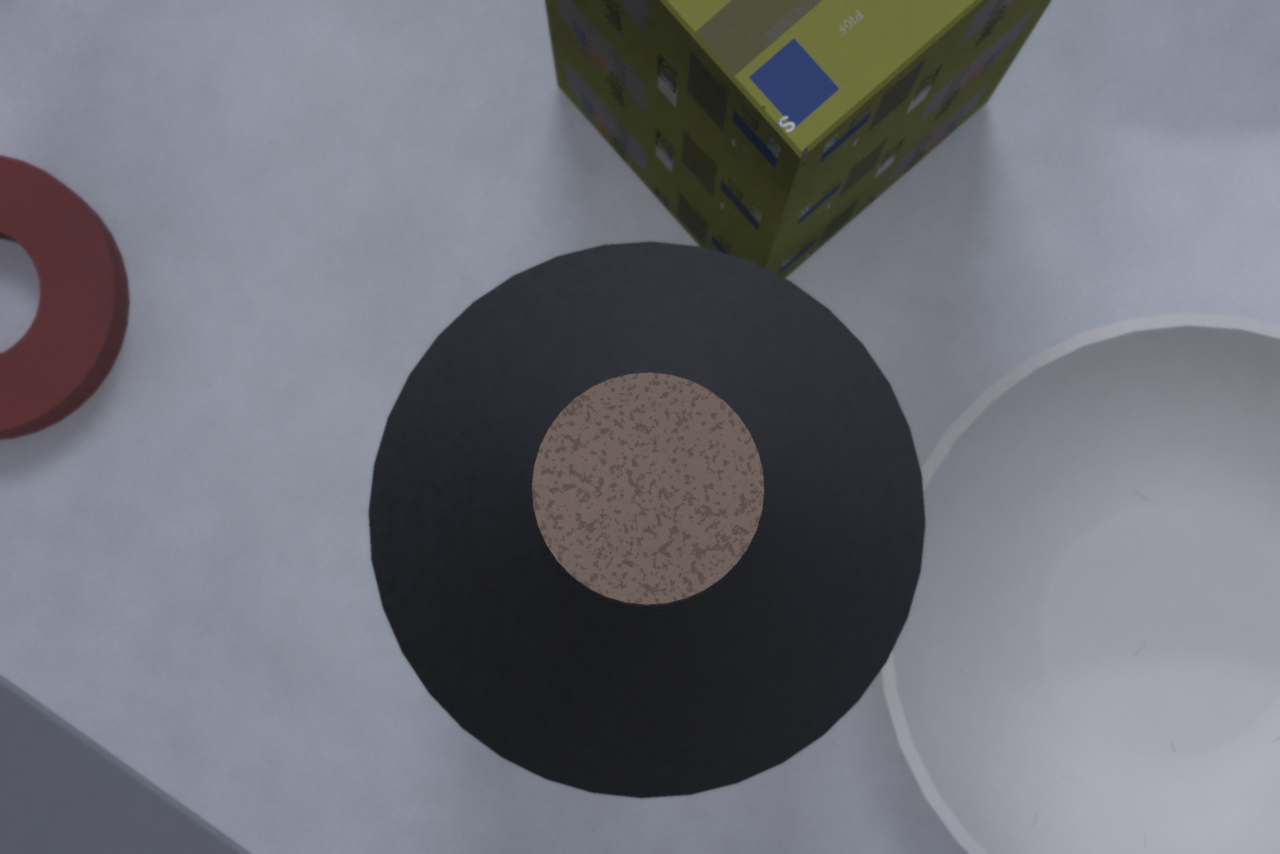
Question: Which is farther out, the bottle at (646, 519) or pixel (993, 109)?
Answer: Pixel (993, 109)

Question: Could you estimate how far pixel (1151, 385) is from the camera? Measure in centimeters.
Answer: About 64.3 centimetres

Question: Please report the distance between the lens and pixel (902, 642). Measure in centimeters.
Answer: About 62.6 centimetres

Question: At what distance from the camera does pixel (547, 791) appear? Measure in centimeters.
Answer: About 65.7 centimetres

Question: How far off is pixel (1175, 329) from whoever took this picture? Measure in centimeters.
Answer: About 62.6 centimetres

Question: Does pixel (1186, 4) lie beyond 100 centimetres of the camera?
Answer: Nope

Question: What depth does the camera see pixel (1151, 129) at? Measure in centimeters.
Answer: About 67.0 centimetres

